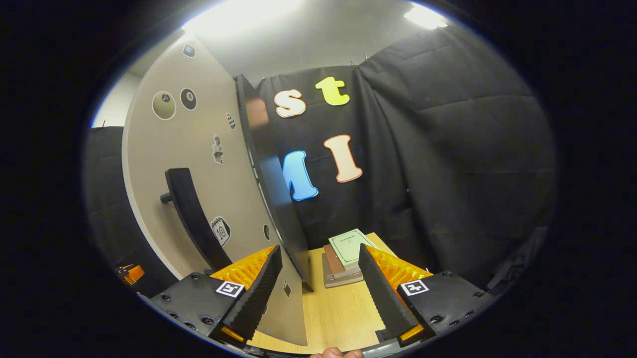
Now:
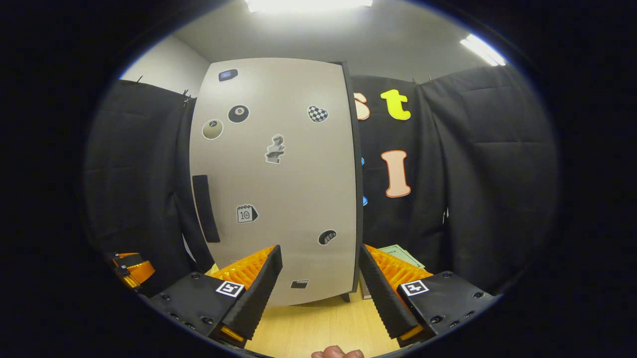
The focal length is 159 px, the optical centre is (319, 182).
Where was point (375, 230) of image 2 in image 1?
[335, 217]
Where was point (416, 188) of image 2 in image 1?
[369, 168]
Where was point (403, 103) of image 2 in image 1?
[340, 88]
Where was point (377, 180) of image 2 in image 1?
[324, 169]
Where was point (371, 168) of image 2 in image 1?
[315, 159]
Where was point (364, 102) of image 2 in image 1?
[299, 97]
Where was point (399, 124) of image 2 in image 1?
[338, 109]
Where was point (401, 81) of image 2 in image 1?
[338, 66]
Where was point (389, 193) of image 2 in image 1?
[339, 178]
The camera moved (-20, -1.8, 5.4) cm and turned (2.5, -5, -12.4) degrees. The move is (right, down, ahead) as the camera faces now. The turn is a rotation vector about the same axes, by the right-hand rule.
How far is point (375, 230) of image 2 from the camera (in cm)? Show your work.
Same point in image 1: (335, 217)
Lens distortion: too large to triangulate
Estimated depth ≈ 83.8 cm
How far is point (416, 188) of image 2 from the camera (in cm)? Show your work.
Same point in image 1: (369, 168)
Lens distortion: too large to triangulate
Estimated depth ≈ 82.3 cm
